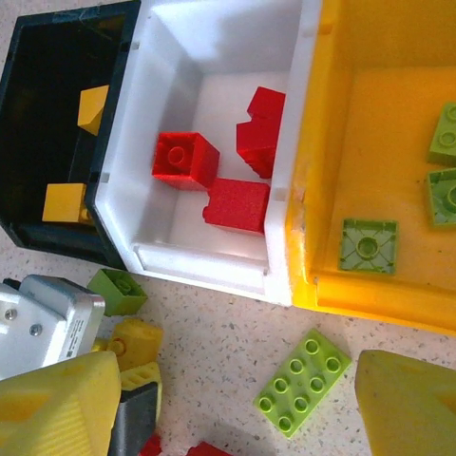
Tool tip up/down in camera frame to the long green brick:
down
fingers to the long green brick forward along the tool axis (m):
0.098
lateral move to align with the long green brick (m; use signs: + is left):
-0.044
